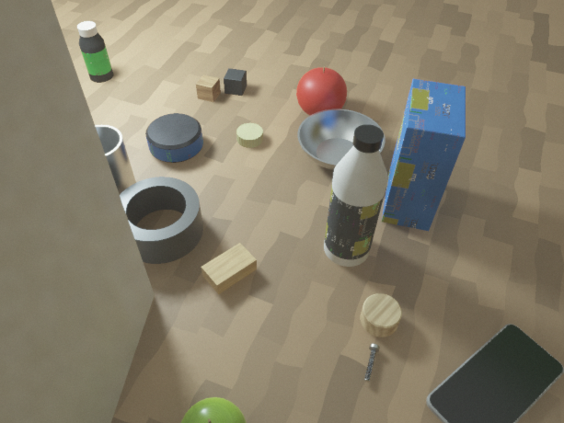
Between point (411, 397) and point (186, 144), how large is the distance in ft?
1.501

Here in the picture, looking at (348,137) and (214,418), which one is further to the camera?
(348,137)

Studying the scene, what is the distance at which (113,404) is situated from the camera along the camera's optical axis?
48.5 centimetres

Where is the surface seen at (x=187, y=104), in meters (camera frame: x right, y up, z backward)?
(-0.165, 0.186, -0.833)

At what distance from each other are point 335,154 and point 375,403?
381mm

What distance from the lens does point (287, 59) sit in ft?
3.059

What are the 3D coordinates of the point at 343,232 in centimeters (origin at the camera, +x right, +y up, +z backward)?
(7.3, -2.4, -56.6)

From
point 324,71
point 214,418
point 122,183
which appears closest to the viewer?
point 214,418

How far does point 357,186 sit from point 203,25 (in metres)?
0.671

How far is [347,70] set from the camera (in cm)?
91.0

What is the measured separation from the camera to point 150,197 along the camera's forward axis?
64.8 cm

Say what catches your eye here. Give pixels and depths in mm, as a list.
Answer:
- block [229, 268]: 584 mm
- bottle [94, 52]: 828 mm
- bowl [330, 135]: 773 mm

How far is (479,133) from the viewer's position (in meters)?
0.793

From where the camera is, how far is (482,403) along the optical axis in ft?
1.624

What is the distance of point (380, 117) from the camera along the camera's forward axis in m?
0.818

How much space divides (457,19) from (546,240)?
60.6 centimetres

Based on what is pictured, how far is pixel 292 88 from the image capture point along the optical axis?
0.868 m

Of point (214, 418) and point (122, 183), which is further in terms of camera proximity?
point (122, 183)
